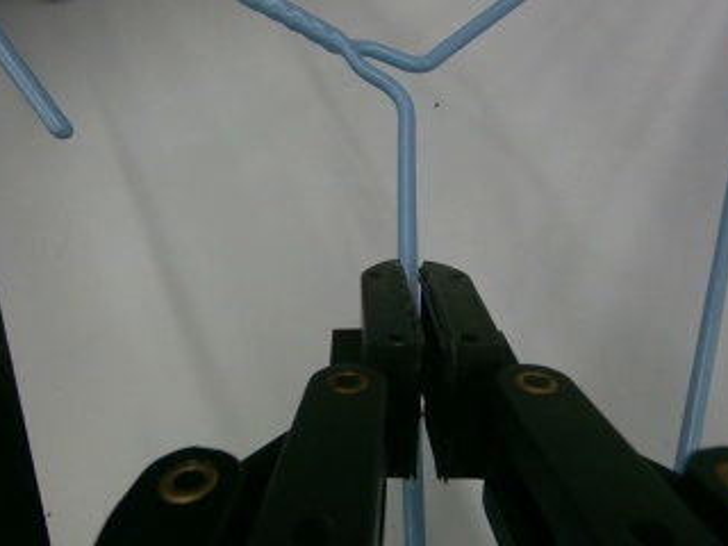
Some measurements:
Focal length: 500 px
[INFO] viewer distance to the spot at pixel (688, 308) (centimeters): 15.6
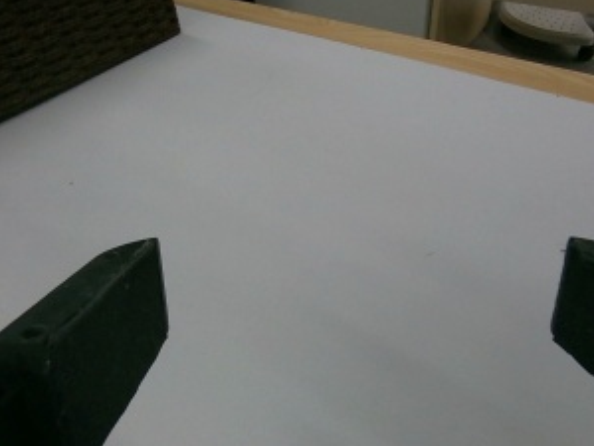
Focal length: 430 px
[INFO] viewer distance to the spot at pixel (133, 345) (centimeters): 8.0
